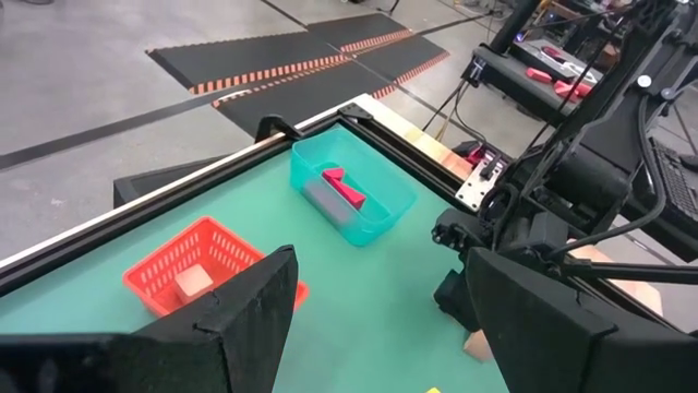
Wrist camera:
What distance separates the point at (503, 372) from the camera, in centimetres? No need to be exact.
9 cm, roughly.
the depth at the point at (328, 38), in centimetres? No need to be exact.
Roughly 301 cm from the viewpoint.
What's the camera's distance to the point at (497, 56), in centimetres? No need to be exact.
97 cm from the camera.
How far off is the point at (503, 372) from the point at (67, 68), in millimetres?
About 2358 mm, straight-line.
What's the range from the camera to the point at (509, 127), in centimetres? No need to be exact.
About 296 cm from the camera.
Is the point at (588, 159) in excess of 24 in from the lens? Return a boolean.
false
